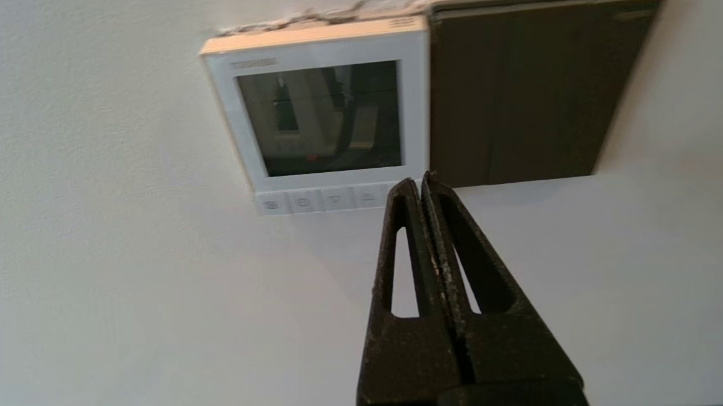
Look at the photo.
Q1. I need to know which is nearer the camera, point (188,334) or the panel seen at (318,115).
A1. panel seen at (318,115)

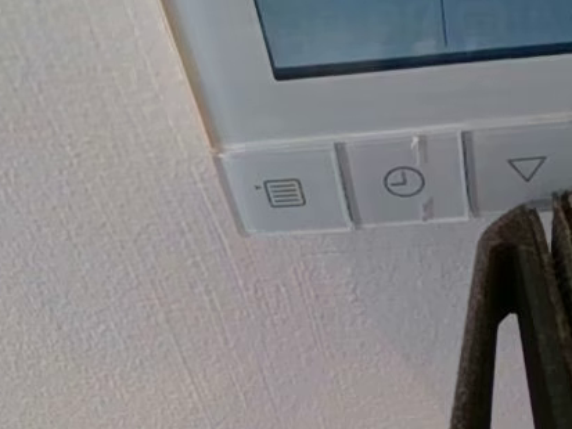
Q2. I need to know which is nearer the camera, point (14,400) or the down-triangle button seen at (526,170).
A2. down-triangle button seen at (526,170)

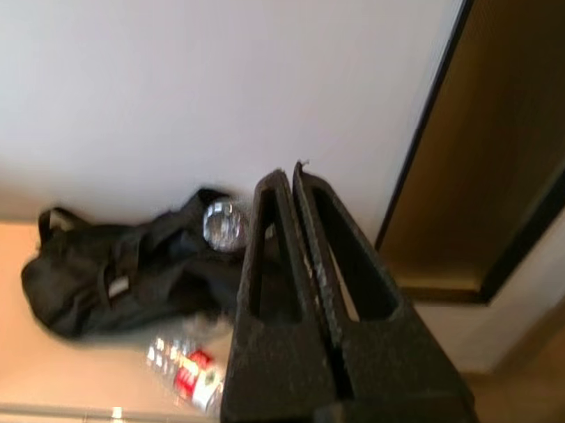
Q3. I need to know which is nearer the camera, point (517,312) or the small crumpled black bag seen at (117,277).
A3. small crumpled black bag seen at (117,277)

